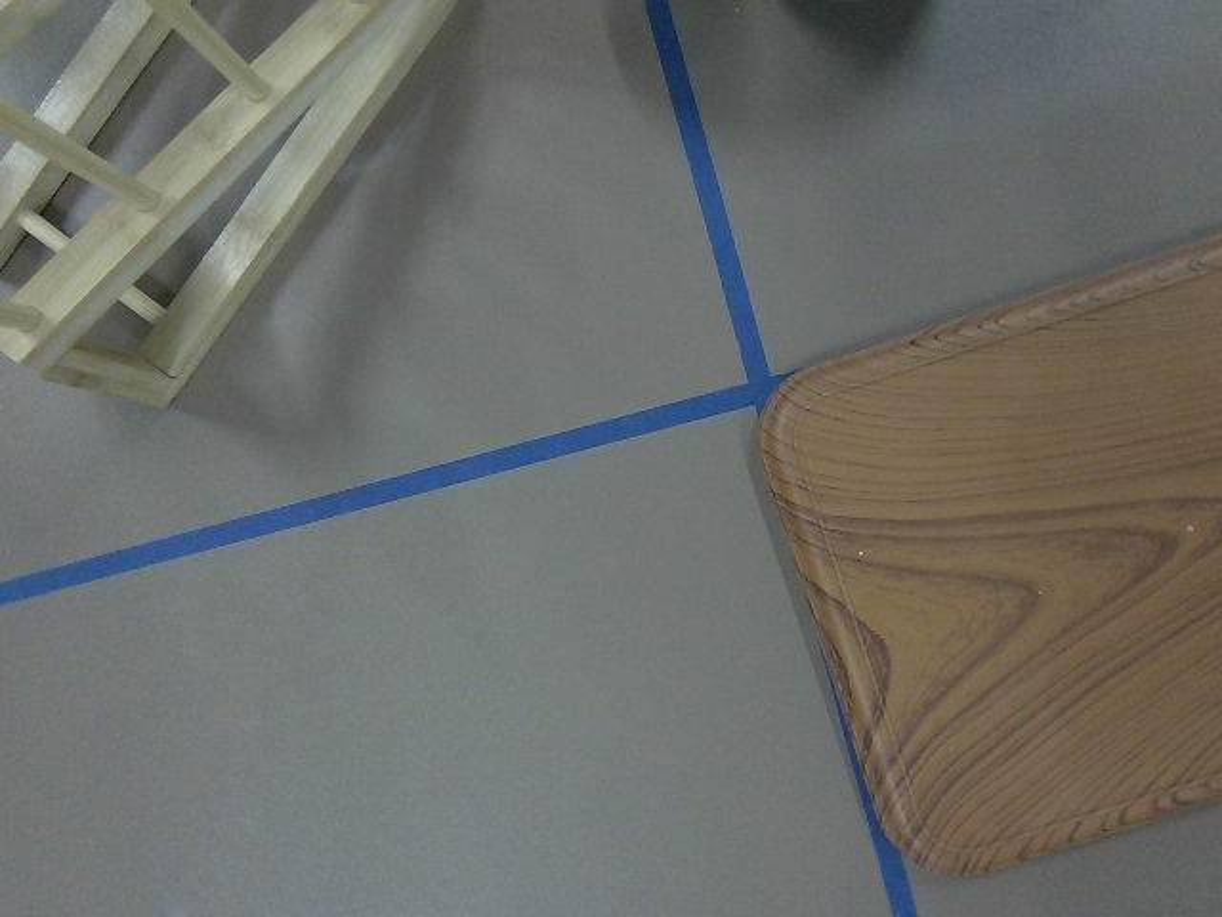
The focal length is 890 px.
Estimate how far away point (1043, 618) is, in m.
0.354
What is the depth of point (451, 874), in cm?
37.6
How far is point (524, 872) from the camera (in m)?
0.375
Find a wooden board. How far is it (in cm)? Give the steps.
Position in the image: (999, 478)
Edge pixels: (981, 318), (1141, 822)
Apparent span = √((1141 − 981)² + (822 − 318)²) = 529 px
True span ≈ 20.9 cm
Depth = focal length × true span / apparent span = 890 × 20.9 / 529 = 35.2 cm
